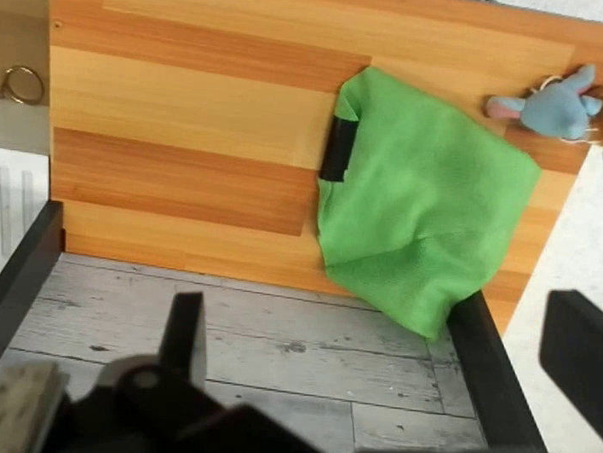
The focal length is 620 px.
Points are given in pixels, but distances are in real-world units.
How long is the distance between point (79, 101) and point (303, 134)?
7.04 inches

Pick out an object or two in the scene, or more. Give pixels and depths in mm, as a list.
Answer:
- blue-and-brown plush toy (555,111): 477 mm
- black strip (338,149): 504 mm
- countertop (190,109): 494 mm
- green towel (423,194): 538 mm
- grey wood-grain panel (275,348): 507 mm

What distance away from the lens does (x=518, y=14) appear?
46.9cm

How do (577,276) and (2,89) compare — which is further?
(577,276)

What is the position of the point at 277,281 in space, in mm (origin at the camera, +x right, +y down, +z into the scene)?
(-23, 51, 577)

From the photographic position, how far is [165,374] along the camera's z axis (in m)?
0.114

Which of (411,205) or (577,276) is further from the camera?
(577,276)

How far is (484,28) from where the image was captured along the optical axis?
0.472 metres

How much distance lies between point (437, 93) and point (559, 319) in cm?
36.6

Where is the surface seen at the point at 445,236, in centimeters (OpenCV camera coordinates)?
(12.6, 0.9, 55.1)

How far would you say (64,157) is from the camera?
510mm

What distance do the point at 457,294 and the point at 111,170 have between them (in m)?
0.318

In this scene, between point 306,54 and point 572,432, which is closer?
point 306,54

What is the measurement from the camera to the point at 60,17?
457 millimetres

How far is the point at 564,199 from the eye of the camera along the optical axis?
55.8 cm

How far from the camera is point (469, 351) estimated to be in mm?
517

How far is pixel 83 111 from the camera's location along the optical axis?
493 millimetres

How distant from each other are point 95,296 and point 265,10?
26.3cm
